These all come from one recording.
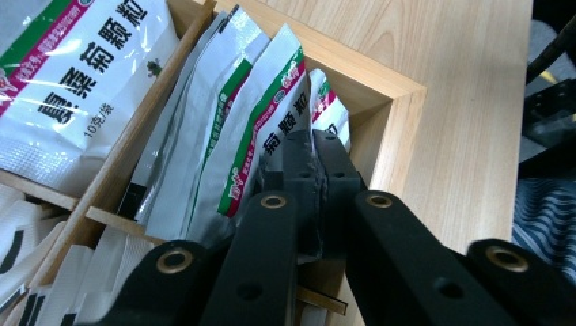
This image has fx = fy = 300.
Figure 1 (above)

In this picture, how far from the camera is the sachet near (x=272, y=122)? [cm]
9.0 cm

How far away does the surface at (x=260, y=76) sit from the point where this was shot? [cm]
8.9 cm

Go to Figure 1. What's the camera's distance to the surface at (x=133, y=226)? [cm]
7.3 cm

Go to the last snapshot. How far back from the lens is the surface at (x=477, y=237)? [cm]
18.3 cm

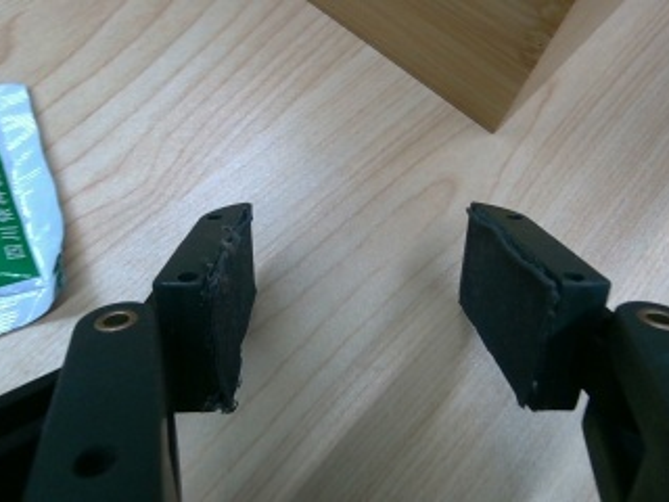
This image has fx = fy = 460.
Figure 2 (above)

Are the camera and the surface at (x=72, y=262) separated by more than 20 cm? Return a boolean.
false

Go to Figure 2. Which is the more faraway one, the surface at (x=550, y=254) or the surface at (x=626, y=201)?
the surface at (x=626, y=201)

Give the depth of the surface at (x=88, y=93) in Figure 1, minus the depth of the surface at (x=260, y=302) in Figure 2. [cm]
-2.3 cm

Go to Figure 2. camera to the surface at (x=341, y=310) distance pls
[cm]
10.8 cm

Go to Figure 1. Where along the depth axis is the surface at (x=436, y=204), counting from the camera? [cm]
18.2 cm

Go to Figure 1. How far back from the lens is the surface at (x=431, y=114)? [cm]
19.9 cm

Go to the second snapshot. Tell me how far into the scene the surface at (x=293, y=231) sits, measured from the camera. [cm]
11.5 cm

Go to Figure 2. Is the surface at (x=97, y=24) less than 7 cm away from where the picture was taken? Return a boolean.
false

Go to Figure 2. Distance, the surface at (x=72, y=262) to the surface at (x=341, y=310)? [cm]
6.7 cm

